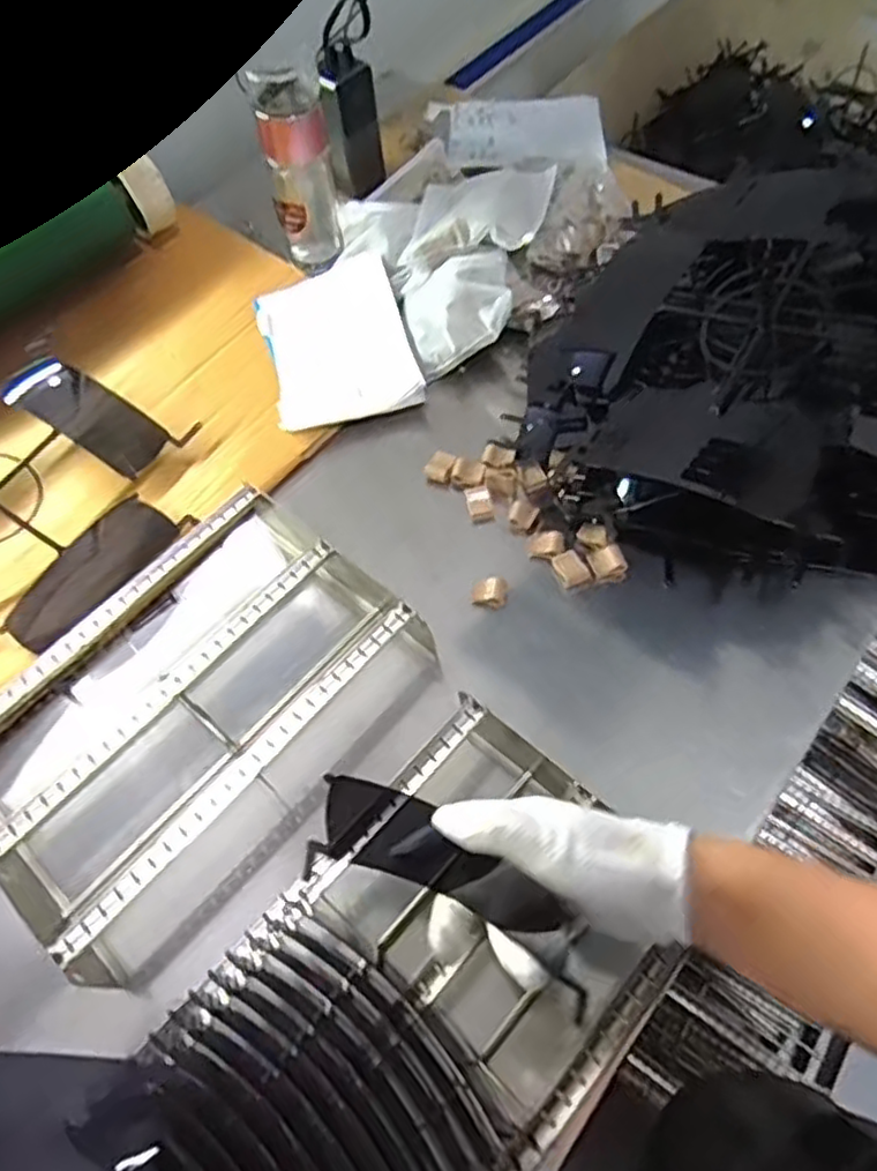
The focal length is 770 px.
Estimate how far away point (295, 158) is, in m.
0.740
